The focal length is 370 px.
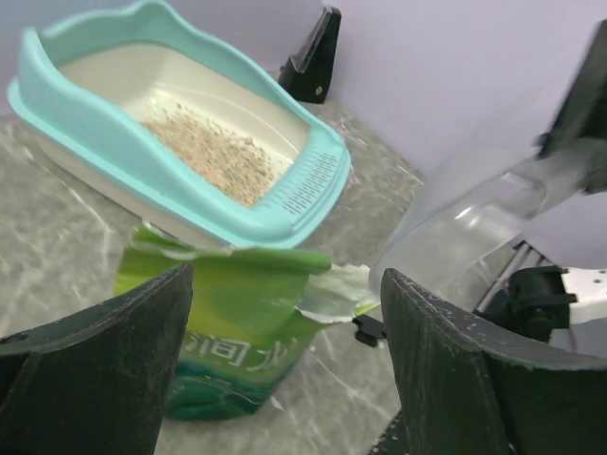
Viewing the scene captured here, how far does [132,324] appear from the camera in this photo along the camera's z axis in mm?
96

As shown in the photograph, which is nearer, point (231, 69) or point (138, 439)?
point (138, 439)

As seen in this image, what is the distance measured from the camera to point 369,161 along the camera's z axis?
0.83 meters

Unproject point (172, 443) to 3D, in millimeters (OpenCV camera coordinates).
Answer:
(-139, 228, 388)

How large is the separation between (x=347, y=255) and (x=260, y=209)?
0.668 feet

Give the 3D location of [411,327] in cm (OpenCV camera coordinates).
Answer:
(3.1, 2.9, 10.7)

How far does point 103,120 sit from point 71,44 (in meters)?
0.21

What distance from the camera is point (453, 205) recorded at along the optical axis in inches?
7.86

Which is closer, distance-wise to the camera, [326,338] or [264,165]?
[326,338]

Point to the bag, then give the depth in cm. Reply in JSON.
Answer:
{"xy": [236, 323], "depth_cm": 26.2}

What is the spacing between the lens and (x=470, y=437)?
7.2cm

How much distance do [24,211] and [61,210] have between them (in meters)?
0.04

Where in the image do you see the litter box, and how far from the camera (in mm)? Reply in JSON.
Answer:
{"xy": [112, 123], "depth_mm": 443}

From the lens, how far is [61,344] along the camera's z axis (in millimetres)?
72

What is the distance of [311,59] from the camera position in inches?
32.52

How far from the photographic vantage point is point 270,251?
0.21 m

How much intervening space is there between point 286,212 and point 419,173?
469mm

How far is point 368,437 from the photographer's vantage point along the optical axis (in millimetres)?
454
